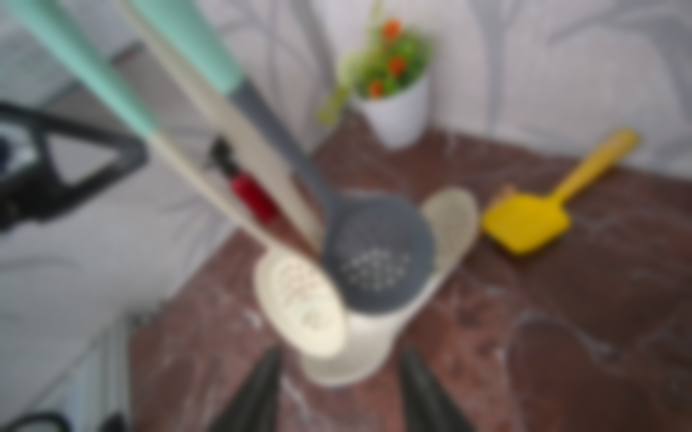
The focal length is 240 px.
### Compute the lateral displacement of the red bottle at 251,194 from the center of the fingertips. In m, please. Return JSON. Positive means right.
{"right_m": -0.174}

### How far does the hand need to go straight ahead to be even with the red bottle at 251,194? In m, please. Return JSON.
{"value_m": 0.383}

